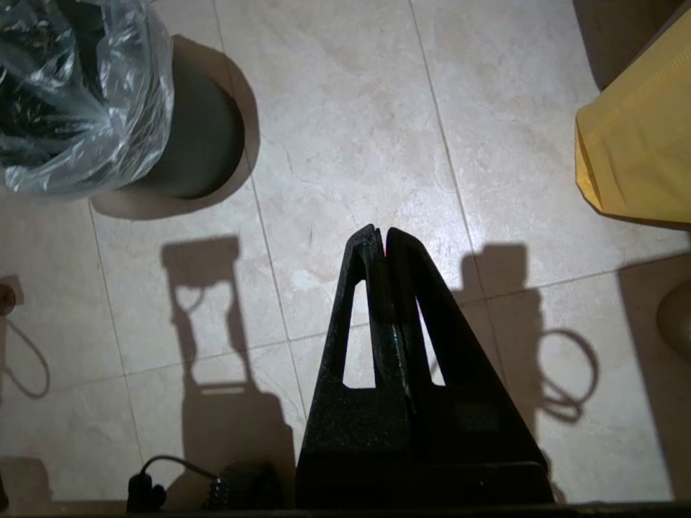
Question: Verify: the spot at pixel (x=558, y=450) has smaller depth from the camera than the spot at pixel (x=142, y=303). Reply YES or NO.
Answer: YES

Question: Does the spot at pixel (x=188, y=283) lie farther from the camera than the spot at pixel (x=622, y=137)? Reply YES or NO.
Answer: YES

Question: distance from the spot at pixel (x=622, y=137) to the spot at pixel (x=437, y=137)? Answer in cm. Roughly is fine.
Answer: roughly 25 centimetres

